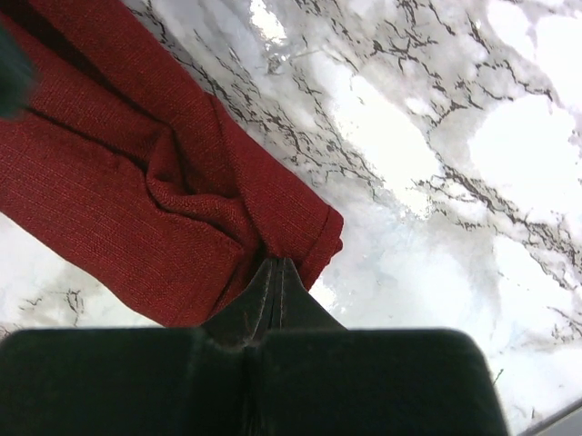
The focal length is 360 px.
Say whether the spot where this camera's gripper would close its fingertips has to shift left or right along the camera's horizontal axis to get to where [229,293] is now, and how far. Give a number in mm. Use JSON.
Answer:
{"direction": "left", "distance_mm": 21}

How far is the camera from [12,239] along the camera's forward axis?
170 mm

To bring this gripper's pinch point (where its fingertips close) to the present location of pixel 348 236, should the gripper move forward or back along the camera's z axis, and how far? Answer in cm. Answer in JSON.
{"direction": "forward", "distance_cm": 2.2}

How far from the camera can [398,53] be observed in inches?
5.72

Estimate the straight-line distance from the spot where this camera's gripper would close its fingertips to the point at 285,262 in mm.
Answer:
9

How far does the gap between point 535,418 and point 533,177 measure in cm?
14.7

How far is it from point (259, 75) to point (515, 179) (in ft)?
0.406

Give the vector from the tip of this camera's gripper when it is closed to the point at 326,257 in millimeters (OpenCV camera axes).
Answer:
(20, -4, 2)

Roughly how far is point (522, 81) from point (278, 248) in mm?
124

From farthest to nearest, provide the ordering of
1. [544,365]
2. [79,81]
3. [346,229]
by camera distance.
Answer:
[544,365]
[346,229]
[79,81]

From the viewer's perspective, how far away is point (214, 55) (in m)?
0.145

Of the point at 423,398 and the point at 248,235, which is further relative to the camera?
the point at 248,235

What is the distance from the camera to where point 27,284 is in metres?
0.178

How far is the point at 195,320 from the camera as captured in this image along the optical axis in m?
0.154

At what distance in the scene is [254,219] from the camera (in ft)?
0.463

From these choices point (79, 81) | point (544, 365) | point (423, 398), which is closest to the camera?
point (423, 398)

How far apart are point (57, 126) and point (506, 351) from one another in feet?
0.791

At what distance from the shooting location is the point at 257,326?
0.081 meters

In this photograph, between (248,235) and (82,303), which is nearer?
(248,235)

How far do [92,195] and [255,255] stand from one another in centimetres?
6.9

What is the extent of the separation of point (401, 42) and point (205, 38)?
7.9 centimetres

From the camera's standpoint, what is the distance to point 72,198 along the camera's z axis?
141 mm

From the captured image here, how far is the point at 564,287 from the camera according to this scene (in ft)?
0.592

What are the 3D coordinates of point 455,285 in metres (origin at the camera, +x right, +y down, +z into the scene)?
(0.082, 0.033, 0.180)

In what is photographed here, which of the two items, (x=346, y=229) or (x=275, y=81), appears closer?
(x=275, y=81)

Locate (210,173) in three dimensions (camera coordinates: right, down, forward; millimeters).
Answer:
(-34, -19, 146)

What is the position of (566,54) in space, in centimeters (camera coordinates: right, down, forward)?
(11.3, -6.8, 14.6)
